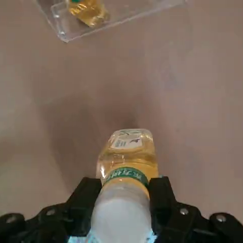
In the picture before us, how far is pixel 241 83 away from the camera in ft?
1.445

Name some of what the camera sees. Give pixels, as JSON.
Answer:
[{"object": "bottle", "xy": [127, 161]}]

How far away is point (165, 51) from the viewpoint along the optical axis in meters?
0.465

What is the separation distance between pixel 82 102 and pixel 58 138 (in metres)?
0.124

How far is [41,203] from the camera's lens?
2.013 ft

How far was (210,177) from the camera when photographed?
493 mm

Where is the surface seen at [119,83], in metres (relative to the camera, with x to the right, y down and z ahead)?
(-0.005, -0.096, 0.501)

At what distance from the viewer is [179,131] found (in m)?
0.491

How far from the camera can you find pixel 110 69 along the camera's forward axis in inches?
19.68

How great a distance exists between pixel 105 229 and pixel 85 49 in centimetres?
46.9

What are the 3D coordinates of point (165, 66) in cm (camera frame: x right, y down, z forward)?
(10.7, -13.4, 47.0)

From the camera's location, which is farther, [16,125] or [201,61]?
[16,125]

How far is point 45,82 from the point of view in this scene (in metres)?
0.541

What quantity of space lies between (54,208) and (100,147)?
0.438m

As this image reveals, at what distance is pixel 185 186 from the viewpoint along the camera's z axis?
20.14 inches

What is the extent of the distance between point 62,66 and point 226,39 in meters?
0.409

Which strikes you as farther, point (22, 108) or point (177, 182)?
point (22, 108)

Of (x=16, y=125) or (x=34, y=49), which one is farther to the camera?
(x=16, y=125)
